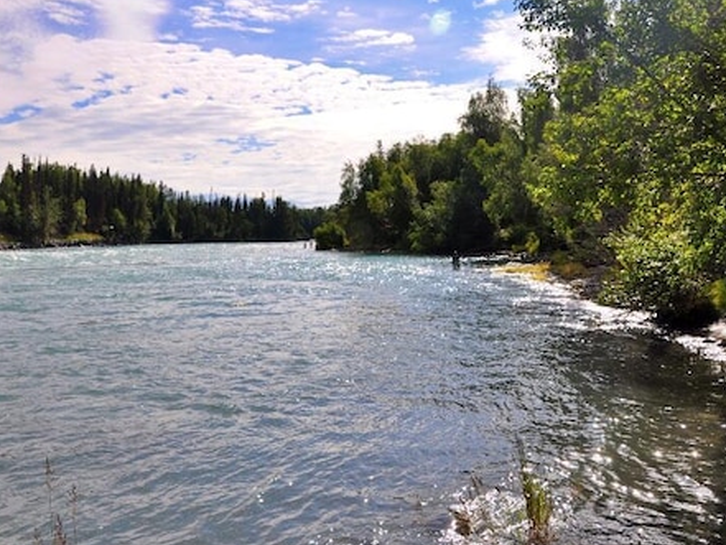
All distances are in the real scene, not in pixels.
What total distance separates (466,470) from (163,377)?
1054cm

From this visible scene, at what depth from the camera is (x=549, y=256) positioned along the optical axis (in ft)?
217

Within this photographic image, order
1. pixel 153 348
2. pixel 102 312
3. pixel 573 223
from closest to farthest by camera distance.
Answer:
pixel 153 348, pixel 102 312, pixel 573 223

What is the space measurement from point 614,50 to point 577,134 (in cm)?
225

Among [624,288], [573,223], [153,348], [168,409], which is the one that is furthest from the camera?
[573,223]

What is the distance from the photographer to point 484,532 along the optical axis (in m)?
8.70

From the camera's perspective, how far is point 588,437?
41.9 feet

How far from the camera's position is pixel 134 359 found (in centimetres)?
2129

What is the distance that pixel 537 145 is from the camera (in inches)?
3031

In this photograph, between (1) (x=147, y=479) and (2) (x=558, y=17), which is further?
(2) (x=558, y=17)

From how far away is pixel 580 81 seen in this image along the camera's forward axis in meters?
17.0

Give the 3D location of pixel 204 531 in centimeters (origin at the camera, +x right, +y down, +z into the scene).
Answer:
(-219, 358, 895)

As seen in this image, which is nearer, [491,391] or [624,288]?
[491,391]

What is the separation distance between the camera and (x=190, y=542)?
859 centimetres

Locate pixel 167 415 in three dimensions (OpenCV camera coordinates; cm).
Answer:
(-449, 328, 1481)

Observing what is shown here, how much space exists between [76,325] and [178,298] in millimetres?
12590

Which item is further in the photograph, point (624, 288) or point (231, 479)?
point (624, 288)

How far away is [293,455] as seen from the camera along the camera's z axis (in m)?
12.1

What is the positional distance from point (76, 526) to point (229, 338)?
658 inches

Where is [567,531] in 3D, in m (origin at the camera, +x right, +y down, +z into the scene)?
(2.67, 3.39, 8.64)

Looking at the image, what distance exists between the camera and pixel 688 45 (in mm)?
14556

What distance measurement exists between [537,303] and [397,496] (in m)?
26.3

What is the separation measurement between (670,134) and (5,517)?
14664mm
